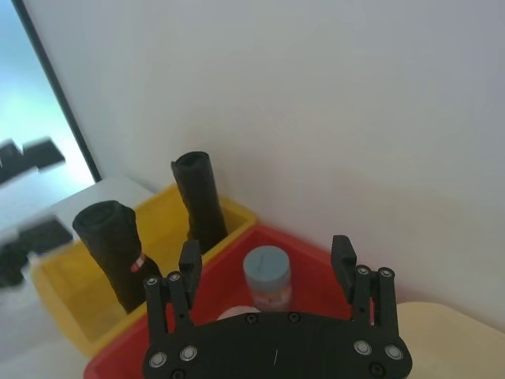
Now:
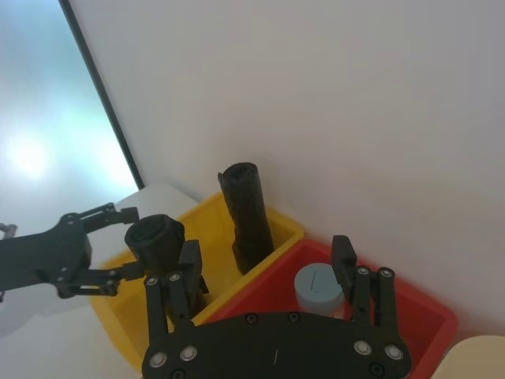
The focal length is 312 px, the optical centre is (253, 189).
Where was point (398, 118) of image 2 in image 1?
[333, 107]
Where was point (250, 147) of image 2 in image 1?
[204, 137]
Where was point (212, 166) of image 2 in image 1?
[169, 157]
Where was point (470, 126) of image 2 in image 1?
[391, 115]
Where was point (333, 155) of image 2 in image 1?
[279, 143]
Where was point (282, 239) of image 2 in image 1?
[234, 225]
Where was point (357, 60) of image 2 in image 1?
[297, 53]
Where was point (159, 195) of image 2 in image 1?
[116, 187]
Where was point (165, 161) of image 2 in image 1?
[122, 153]
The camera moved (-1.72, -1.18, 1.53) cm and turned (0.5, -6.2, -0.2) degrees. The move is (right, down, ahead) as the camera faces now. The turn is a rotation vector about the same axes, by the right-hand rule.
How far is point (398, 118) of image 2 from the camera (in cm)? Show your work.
In image 1: (333, 107)
Lens distortion: small
Without the rotation = (333, 107) rotated by (-0.5, 6.2, 0.2) degrees = (370, 107)
Parallax in x = 370 - 398 = -28 px
Pixels from centre = 370 - 253 = 117 px
Depth = (focal length * move right - pixels from centre * move ahead) / parallax = (312 * (-1.72) - 117 * 1.53) / (-28) = (-536.64 - 179.01) / (-28) = -715.65 / (-28) = 25.6 cm
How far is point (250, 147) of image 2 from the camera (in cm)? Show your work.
In image 1: (204, 137)
Lens distortion: small
Without the rotation = (204, 137) rotated by (-0.5, 6.2, 0.2) degrees = (238, 140)
Parallax in x = 238 - 250 = -12 px
Pixels from centre = 238 - 253 = -15 px
Depth = (focal length * move right - pixels from centre * move ahead) / parallax = (312 * (-1.72) - (-15) * 1.53) / (-12) = (-536.64 - (-22.95)) / (-12) = -513.69 / (-12) = 42.8 cm
